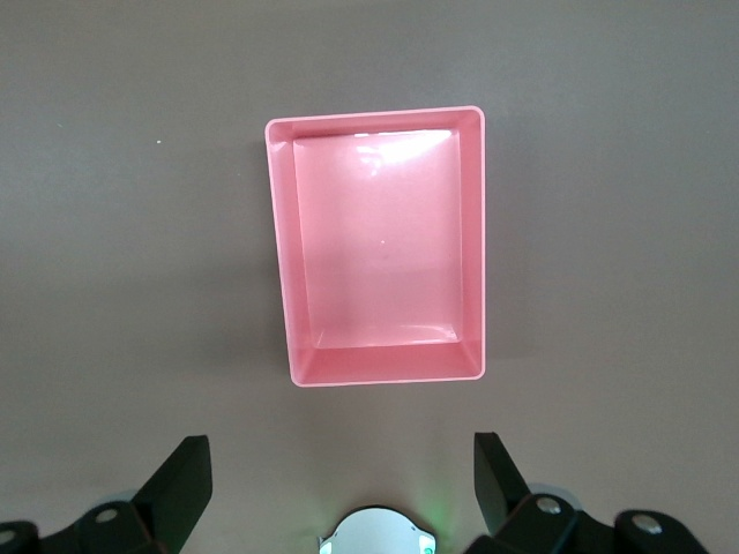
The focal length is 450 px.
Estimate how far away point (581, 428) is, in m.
0.67
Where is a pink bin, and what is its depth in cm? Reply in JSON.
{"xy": [378, 193], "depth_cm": 60.0}
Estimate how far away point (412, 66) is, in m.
0.56
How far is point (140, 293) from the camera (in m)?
0.64
